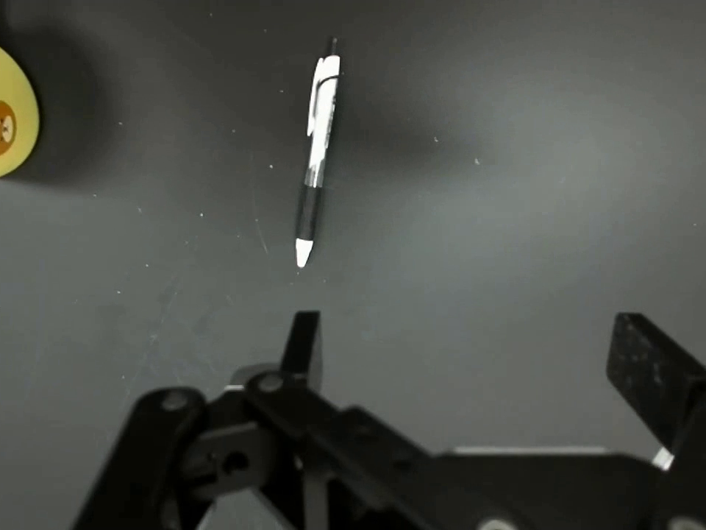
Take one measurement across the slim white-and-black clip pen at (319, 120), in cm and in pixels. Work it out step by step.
True size ≈ 14.3 cm
Opposite edges: (299, 268), (331, 38)
Size in pixels = √((331 - 299)² + (268 - 38)²) = 232 px
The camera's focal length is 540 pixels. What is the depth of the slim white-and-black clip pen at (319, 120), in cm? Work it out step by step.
Depth = focal length × true size / size in pixels = 540 × 14.3 / 232 = 33.3 cm
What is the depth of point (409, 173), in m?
0.34
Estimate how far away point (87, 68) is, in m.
0.32
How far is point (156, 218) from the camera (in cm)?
35.2
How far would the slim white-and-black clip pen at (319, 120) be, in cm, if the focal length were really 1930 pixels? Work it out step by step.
Depth = focal length × true size / size in pixels = 1930 × 14.3 / 232 = 119.0 cm
